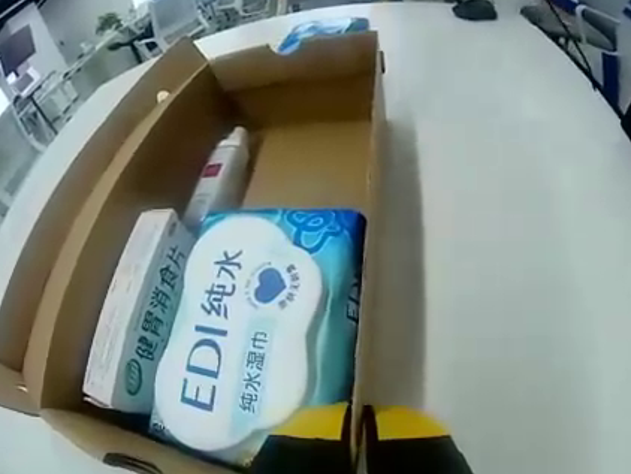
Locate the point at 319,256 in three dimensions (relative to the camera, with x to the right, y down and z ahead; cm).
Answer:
(0.2, 0.9, 14.7)

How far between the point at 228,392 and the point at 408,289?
0.12 m

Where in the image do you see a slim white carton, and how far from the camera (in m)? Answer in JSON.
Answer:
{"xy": [133, 307], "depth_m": 0.142}

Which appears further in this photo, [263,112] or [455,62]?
[455,62]

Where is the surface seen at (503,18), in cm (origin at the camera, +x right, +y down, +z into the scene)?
(34.3, -44.5, 42.6)

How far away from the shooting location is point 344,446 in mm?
72

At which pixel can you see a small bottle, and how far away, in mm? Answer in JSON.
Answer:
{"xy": [216, 169], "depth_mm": 239}

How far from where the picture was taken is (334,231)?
0.506ft

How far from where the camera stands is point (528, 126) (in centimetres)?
24.3

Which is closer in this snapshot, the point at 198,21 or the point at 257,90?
the point at 257,90

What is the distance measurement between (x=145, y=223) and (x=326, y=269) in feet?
0.38

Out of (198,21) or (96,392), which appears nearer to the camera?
(96,392)

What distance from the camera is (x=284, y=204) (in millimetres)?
239

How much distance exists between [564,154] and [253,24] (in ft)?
2.23

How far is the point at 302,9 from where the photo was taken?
6.121 ft

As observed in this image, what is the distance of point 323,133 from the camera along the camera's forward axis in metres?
0.28

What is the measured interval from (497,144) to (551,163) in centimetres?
5.2

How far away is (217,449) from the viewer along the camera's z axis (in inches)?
4.02

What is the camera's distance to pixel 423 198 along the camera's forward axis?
220 millimetres
